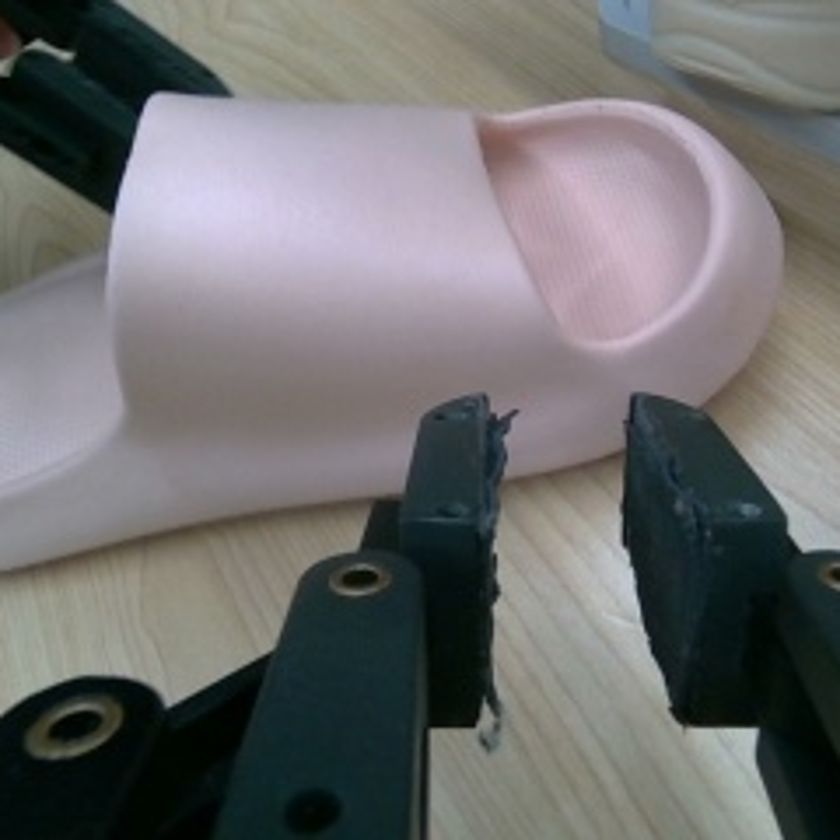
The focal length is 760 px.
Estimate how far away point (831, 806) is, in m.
0.064
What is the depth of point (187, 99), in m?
0.171
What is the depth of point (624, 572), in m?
0.164
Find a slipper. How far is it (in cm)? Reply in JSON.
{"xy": [372, 260], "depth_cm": 15.3}
